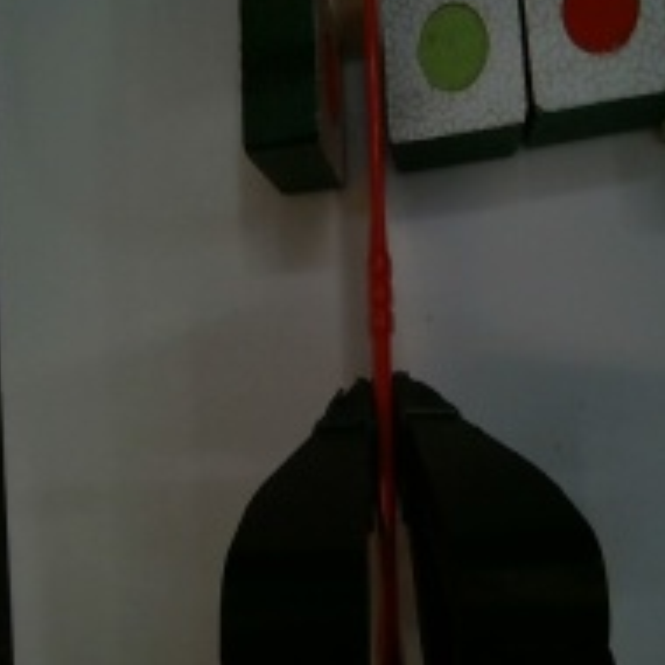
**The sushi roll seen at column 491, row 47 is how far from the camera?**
13.7cm.

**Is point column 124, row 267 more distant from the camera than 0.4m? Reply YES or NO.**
NO.

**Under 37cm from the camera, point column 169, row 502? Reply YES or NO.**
YES.

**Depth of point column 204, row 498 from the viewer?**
17.4cm.

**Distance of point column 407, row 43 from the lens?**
14.1cm.

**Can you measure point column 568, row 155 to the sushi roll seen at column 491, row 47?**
3.7cm.

